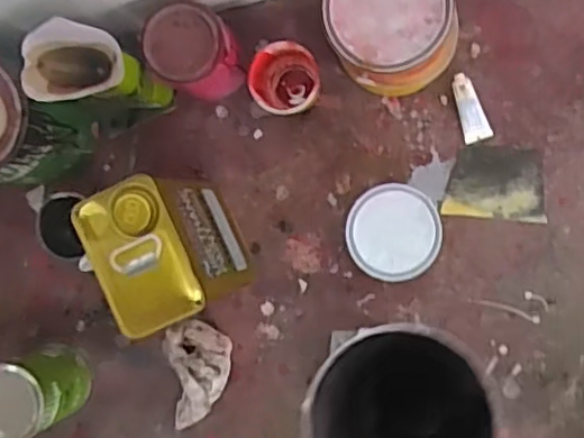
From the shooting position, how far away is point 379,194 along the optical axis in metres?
0.93

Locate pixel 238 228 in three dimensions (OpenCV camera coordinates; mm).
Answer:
(-78, 14, 1066)

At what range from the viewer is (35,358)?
105.3 centimetres

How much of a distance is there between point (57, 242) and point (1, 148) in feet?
0.62

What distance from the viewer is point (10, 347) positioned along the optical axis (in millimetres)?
1155

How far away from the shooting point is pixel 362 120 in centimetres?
102.8

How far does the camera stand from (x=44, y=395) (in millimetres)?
986

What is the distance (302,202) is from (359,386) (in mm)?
670

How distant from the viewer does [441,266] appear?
39.54 inches

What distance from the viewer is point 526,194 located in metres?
0.98

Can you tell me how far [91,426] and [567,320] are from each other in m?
0.73

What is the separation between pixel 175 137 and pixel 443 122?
40.5 centimetres

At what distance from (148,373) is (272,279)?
9.99 inches

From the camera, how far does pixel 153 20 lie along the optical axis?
97.4cm

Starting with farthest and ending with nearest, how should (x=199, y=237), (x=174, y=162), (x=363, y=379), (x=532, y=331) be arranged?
(x=174, y=162) → (x=532, y=331) → (x=199, y=237) → (x=363, y=379)

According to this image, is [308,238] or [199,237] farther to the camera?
[308,238]

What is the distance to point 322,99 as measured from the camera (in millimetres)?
1035

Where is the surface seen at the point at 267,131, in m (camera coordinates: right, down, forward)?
(-0.035, -0.130, 1.058)

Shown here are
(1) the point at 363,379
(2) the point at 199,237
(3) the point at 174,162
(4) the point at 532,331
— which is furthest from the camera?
(3) the point at 174,162

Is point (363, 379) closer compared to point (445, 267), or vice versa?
point (363, 379)

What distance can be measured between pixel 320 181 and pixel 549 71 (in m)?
0.37

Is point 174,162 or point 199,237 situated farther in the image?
point 174,162

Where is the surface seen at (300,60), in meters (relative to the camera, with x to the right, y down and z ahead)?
(0.013, -0.228, 1.015)
